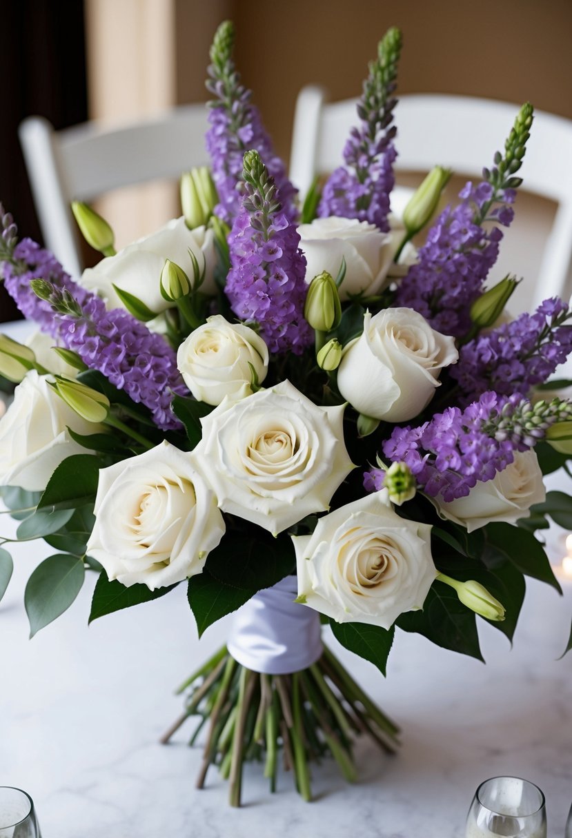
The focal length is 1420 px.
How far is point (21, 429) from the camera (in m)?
0.86
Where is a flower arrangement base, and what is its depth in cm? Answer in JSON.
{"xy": [280, 720], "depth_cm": 97.7}
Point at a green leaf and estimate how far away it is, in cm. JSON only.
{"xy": [237, 575], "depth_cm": 82.5}
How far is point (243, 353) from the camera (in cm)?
82.0
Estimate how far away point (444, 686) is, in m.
1.07
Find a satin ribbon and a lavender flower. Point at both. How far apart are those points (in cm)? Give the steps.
Satin ribbon: pixel (276, 632), depth ≈ 95.0 cm
Lavender flower: pixel (466, 242), depth ≈ 89.1 cm
Difference across the image ≈ 28.1 cm
Depth difference = 95.0 - 89.1 = 5.9 cm
Total distance = √(difference across the image² + depth difference²) = √(28.1² + 5.9²) = 28.7 cm
